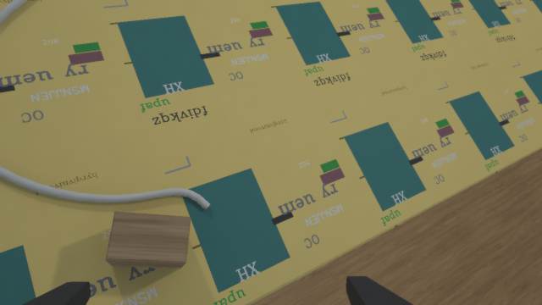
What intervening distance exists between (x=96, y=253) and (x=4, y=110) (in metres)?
0.12

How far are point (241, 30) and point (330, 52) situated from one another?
0.10 m

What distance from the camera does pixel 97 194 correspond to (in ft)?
0.76

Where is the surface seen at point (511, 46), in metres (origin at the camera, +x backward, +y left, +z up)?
(-0.476, -0.340, 0.150)

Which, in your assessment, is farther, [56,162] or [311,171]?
[311,171]

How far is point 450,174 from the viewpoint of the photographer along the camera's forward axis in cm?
34.3

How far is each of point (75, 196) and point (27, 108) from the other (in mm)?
75

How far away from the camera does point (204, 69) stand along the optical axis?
0.973 feet

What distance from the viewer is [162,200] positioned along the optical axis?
24.2 cm

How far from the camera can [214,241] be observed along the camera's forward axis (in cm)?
24.3

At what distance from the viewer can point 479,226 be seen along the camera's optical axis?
150.1cm

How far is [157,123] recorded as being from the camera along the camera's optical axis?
0.26 metres

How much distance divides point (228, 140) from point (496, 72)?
14.95 inches

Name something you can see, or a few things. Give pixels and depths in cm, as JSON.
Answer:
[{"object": "block", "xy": [148, 241], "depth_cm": 19.1}]

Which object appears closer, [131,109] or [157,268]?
[157,268]

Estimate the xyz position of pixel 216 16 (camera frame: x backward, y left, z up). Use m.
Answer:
(-0.324, 0.053, 0.131)

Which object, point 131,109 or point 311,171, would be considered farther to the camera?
point 311,171

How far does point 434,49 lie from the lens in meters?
0.41
